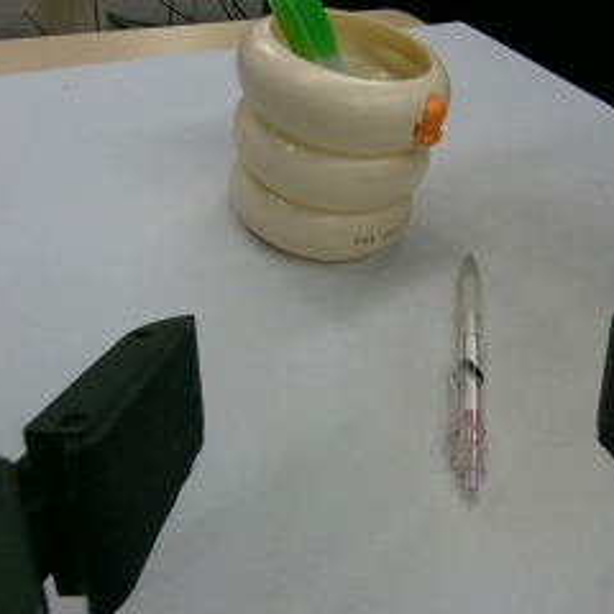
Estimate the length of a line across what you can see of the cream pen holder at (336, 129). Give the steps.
True span ≈ 9.6 cm
Opposite edges: (233, 131), (435, 140)
Span in pixels = √((435 − 233)² + (140 − 131)²) = 202 px
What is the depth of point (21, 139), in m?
0.31
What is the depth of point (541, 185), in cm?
40.7
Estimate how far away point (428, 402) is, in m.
0.24
